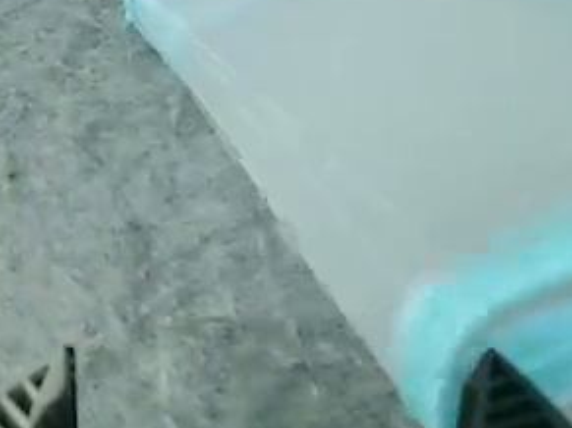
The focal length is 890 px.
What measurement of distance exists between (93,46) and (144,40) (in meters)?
0.02

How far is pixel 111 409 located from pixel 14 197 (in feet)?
0.28

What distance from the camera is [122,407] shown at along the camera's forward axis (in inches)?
9.60

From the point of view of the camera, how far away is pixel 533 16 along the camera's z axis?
0.872ft

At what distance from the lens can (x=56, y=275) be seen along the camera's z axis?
10.55 inches

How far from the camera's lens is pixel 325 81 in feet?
0.84

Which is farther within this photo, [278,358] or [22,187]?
[22,187]

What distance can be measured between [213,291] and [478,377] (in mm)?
147

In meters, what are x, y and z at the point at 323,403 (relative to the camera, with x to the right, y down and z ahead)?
(0.010, 0.050, 0.239)

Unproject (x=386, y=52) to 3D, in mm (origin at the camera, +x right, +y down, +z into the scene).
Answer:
(28, -47, 262)

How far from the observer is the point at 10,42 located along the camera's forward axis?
12.76 inches

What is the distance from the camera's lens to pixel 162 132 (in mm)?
294

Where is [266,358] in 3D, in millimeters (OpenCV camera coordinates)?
(-5, 40, 247)

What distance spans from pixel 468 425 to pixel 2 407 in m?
0.06

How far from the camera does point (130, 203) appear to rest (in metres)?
0.28

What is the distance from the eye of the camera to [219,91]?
281 millimetres

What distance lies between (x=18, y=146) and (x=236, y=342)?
0.11 meters

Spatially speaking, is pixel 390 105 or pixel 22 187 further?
pixel 22 187

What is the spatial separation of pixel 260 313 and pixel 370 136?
0.195 ft

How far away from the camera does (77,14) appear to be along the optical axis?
0.33 m
